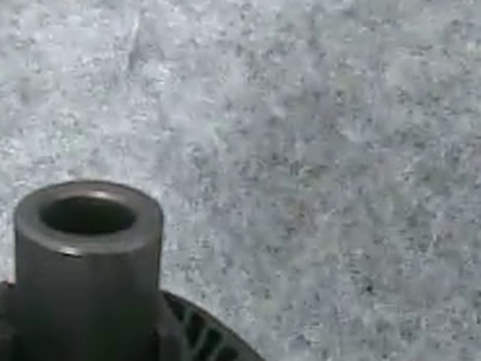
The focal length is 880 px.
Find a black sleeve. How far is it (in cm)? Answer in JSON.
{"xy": [88, 324], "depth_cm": 11.3}
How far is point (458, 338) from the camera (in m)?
0.204
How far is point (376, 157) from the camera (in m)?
0.217
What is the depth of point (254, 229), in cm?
21.7
